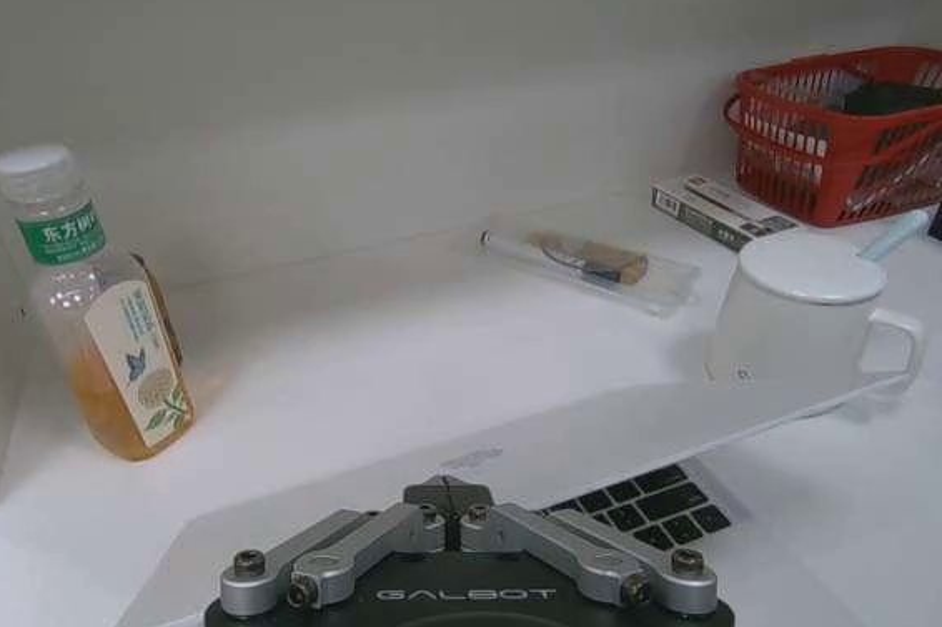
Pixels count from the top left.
### How far does the tea bottle extend at its longest?
Approx. 202 millimeters.

### Is the cup or is the red basket the farther one from the camera?
The red basket.

### will need to grip the tea bottle, how wide is it
Approx. 66 millimeters.

### How far back from the lens is the tea bottle?
Approx. 380 millimeters.

